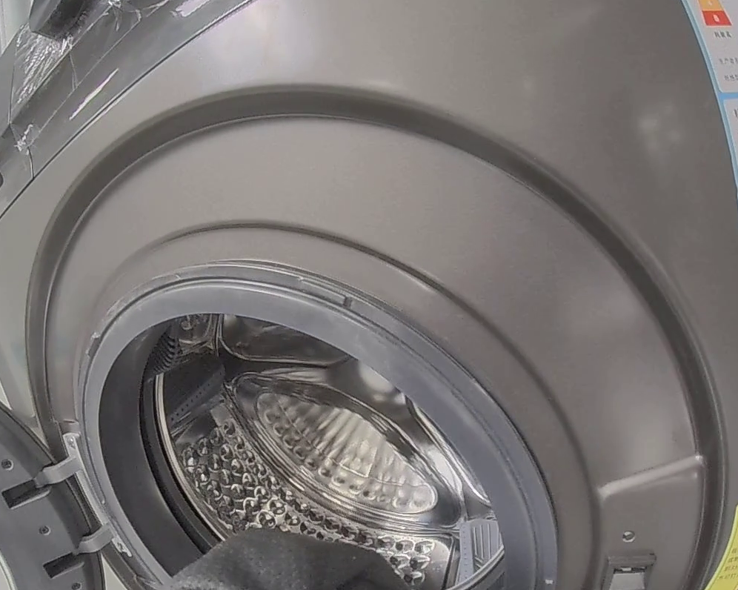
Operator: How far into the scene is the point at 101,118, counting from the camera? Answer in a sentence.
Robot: In camera coordinates, the point at 101,118 has a depth of 6.1 inches.
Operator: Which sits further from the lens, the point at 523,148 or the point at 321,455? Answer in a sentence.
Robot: Of the point at 321,455 and the point at 523,148, the one with the larger depth is the point at 321,455.
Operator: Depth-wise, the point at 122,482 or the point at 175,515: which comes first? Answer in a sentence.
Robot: Out of the point at 122,482 and the point at 175,515, closest to the camera is the point at 122,482.
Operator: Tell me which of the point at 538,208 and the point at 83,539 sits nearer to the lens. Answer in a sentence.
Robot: In this photo, of the point at 538,208 and the point at 83,539, the one closer to the camera is the point at 538,208.
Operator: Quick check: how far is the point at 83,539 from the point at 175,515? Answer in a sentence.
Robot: The estimated distance from the point at 175,515 to the point at 83,539 is 3.6 inches.
